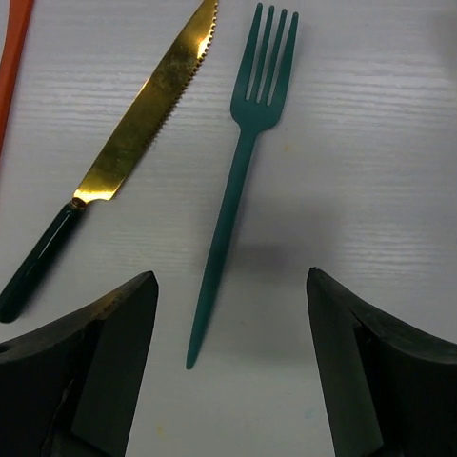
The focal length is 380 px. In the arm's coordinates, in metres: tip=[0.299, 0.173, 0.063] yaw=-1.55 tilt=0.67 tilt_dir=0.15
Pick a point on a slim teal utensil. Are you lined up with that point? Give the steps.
Slim teal utensil: pixel (256, 113)
Going straight down, the gripper lands at: (243, 252)
Offset right in the image ≈ 0.007 m
Offset up in the image ≈ 0.066 m
Image right, in the arm's axes = (cos(yaw), sin(yaw)) = (cos(-1.55), sin(-1.55)) = (0.021, -1.000)
Image up, in the arm's axes = (-sin(yaw), cos(yaw)) = (1.000, 0.021)
Move = offset right × image right + offset up × image up = 0.007 × (0.021, -1.000) + 0.066 × (1.000, 0.021) = (0.066, -0.006) m
Goal = tip + move = (0.299, 0.173) + (0.066, -0.006) = (0.365, 0.167) m
Length of the move = √(0.066² + (-0.006)²) = 0.066 m
Lined up (within 0.02 m)? 0.066 ≥ 0.02, so no
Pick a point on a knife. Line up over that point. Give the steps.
Knife: pixel (161, 92)
Going straight down, the gripper lands at: (243, 252)
Offset right in the image ≈ -0.034 m
Offset up in the image ≈ 0.076 m
Image right, in the arm's axes = (cos(yaw), sin(yaw)) = (cos(-1.55), sin(-1.55)) = (0.021, -1.000)
Image up, in the arm's axes = (-sin(yaw), cos(yaw)) = (1.000, 0.021)
Move = offset right × image right + offset up × image up = -0.034 × (0.021, -1.000) + 0.076 × (1.000, 0.021) = (0.075, 0.036) m
Goal = tip + move = (0.299, 0.173) + (0.075, 0.036) = (0.374, 0.209) m
Length of the move = √(0.075² + 0.036²) = 0.083 m
Lined up before moving (within 0.02 m)? 0.083 ≥ 0.02, so no
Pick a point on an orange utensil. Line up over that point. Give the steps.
Orange utensil: pixel (19, 14)
Going straight down, the gripper lands at: (243, 252)
Offset right in the image ≈ -0.097 m
Offset up in the image ≈ 0.111 m
Image right, in the arm's axes = (cos(yaw), sin(yaw)) = (cos(-1.55), sin(-1.55)) = (0.021, -1.000)
Image up, in the arm's axes = (-sin(yaw), cos(yaw)) = (1.000, 0.021)
Move = offset right × image right + offset up × image up = -0.097 × (0.021, -1.000) + 0.111 × (1.000, 0.021) = (0.109, 0.099) m
Goal = tip + move = (0.299, 0.173) + (0.109, 0.099) = (0.408, 0.272) m
Length of the move = √(0.109² + 0.099²) = 0.147 m
Lined up before moving (within 0.02 m)? 0.147 ≥ 0.02, so no
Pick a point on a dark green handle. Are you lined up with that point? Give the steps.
Dark green handle: pixel (12, 300)
Going straight down, the gripper lands at: (243, 252)
Offset right in the image ≈ -0.124 m
Offset up in the image ≈ -0.026 m
Image right, in the arm's axes = (cos(yaw), sin(yaw)) = (cos(-1.55), sin(-1.55)) = (0.021, -1.000)
Image up, in the arm's axes = (-sin(yaw), cos(yaw)) = (1.000, 0.021)
Move = offset right × image right + offset up × image up = -0.124 × (0.021, -1.000) + (-0.026) × (1.000, 0.021) = (-0.029, 0.123) m
Goal = tip + move = (0.299, 0.173) + (-0.029, 0.123) = (0.270, 0.296) m
Length of the move = √((-0.029)² + 0.123²) = 0.126 m
Lined up (within 0.02 m)? 0.126 ≥ 0.02, so no
